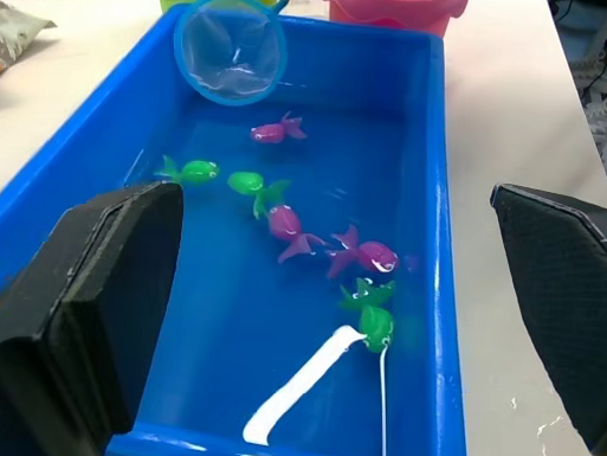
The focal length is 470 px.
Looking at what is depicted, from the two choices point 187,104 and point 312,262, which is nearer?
point 312,262

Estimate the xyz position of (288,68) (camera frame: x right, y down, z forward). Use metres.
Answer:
(-0.011, -0.112, 0.325)

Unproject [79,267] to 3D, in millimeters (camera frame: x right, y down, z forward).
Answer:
(-29, 5, 61)

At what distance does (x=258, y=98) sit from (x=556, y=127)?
0.846ft

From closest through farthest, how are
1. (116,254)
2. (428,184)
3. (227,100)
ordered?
(116,254)
(428,184)
(227,100)

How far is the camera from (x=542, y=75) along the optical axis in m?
0.439

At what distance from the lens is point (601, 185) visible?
33.7 cm

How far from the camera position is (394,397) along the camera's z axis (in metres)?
0.195

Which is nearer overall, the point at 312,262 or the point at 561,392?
the point at 561,392

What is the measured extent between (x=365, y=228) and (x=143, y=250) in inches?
7.94

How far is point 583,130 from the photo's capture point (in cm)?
38.7

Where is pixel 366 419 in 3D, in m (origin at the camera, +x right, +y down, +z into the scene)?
(0.027, 0.082, 0.198)

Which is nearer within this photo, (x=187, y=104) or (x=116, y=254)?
(x=116, y=254)

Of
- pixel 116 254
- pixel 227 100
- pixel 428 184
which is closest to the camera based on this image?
pixel 116 254

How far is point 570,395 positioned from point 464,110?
1.167 ft

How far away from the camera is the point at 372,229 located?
26.4 centimetres

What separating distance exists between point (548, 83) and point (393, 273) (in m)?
0.310

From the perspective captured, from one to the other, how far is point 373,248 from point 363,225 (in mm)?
23

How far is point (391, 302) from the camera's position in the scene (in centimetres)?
22.9

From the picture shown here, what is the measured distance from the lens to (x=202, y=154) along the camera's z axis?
0.314m

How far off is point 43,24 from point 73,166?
289 mm

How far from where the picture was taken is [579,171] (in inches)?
13.76

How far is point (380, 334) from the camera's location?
21.2cm
